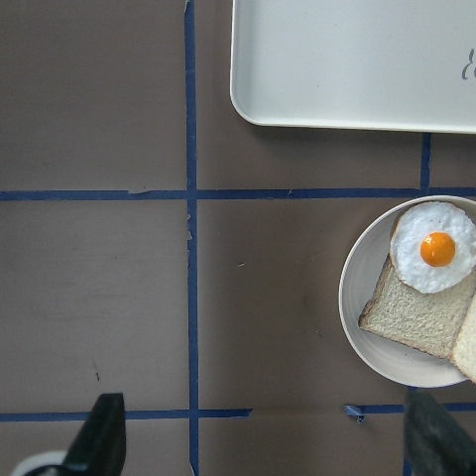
To move the orange yolk farther from the frame's centre, would a left or right pan of the camera help?
left
If the robot shifts sideways to the camera's right, does it go away from or toward the orange yolk?
toward
